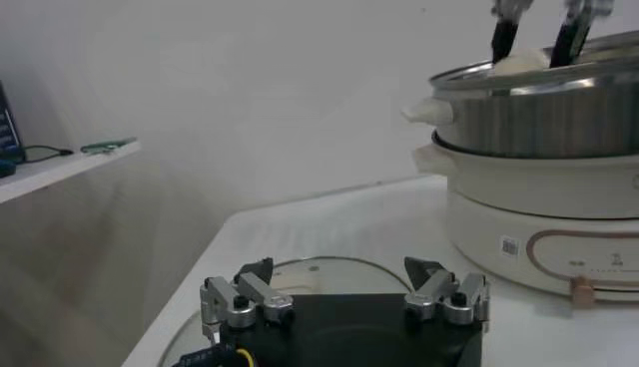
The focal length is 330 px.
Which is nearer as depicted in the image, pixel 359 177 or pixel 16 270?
pixel 359 177

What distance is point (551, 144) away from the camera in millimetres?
269

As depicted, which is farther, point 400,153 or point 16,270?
point 16,270

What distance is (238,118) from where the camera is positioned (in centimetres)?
69.2

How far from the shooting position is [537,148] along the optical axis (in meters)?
0.277

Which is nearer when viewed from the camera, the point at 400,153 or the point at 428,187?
the point at 428,187

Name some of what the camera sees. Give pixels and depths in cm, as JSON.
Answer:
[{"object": "cover", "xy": [319, 270], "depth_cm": 44.4}]

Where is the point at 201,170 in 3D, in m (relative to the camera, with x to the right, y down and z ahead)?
(-0.272, -0.037, 0.734)

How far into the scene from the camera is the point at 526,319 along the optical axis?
0.307 metres

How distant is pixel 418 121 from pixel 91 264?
88.0cm

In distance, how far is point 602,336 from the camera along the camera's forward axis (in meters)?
0.275

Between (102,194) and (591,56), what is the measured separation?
0.956m

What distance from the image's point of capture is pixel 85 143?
28.68 inches

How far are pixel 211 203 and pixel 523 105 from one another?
0.656 meters

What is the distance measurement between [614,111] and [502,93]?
0.077 metres

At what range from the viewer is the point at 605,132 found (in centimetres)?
24.7

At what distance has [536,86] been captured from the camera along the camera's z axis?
26.0 cm

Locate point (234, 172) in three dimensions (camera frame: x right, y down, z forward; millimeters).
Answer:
(-197, -33, 732)
